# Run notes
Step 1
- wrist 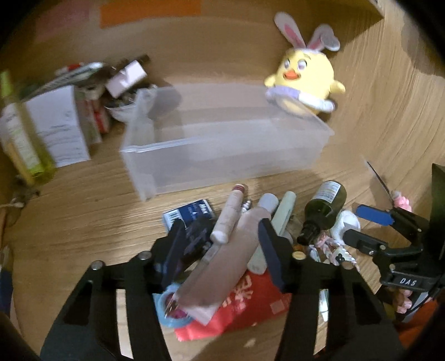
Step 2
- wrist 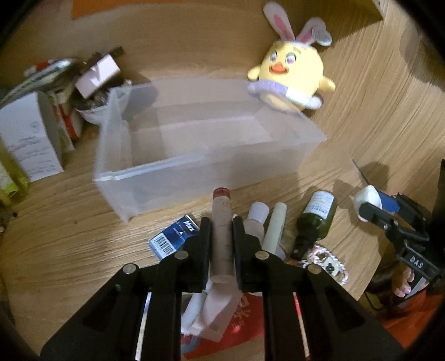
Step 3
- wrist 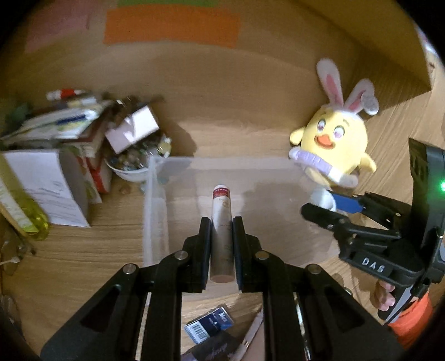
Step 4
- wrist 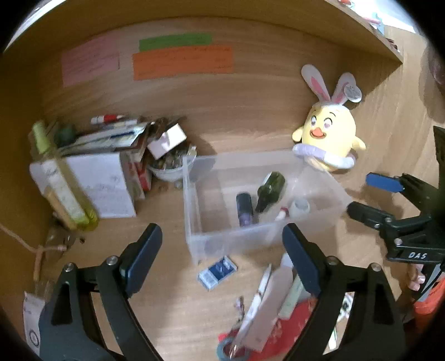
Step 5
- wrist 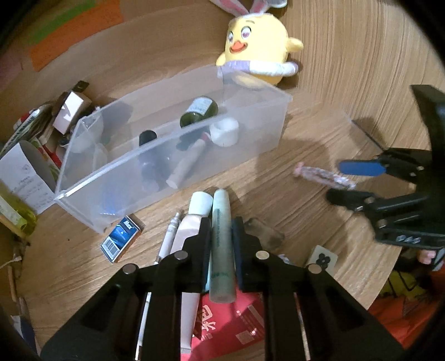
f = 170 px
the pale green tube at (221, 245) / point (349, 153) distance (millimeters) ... 229
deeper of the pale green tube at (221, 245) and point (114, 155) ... point (114, 155)
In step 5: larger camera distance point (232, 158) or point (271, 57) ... point (271, 57)
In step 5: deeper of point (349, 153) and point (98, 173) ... point (349, 153)
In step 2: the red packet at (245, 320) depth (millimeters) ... 109
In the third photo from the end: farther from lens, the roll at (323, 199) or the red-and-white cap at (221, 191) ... roll
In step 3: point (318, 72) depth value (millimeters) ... 265
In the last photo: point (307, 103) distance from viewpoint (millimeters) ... 289
